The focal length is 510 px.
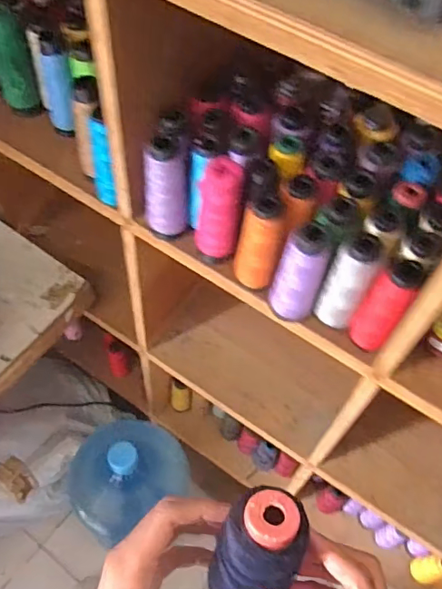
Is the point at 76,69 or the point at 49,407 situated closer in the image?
the point at 76,69

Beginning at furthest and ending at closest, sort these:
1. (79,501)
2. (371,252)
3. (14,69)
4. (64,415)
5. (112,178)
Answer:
(64,415), (79,501), (14,69), (112,178), (371,252)

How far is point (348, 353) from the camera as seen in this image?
0.539 metres

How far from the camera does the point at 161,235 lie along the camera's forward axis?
1.980 ft

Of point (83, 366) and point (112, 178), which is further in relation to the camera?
point (83, 366)

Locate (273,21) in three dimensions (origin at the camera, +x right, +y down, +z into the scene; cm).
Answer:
(3.4, -17.3, 35.1)

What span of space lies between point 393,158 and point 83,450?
891mm

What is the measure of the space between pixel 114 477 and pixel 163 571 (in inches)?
28.53

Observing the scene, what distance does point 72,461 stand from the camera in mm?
1111

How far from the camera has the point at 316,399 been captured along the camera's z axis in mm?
821

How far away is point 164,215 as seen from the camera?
571mm

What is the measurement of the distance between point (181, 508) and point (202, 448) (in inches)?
33.05

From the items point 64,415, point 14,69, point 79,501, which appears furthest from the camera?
point 64,415

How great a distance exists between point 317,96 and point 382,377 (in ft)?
1.010

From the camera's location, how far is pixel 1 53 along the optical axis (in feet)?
2.072

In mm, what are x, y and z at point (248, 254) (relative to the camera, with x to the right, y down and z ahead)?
(28, -39, 534)

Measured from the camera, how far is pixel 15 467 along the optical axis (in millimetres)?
952

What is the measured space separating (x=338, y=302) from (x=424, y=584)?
0.723m

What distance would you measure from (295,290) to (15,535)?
3.620ft

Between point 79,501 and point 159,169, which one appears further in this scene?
point 79,501

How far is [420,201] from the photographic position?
505 millimetres

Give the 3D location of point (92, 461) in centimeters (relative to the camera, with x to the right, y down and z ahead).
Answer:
(-28.7, 37.3, 110.0)

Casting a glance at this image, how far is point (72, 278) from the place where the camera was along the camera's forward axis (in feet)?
2.867
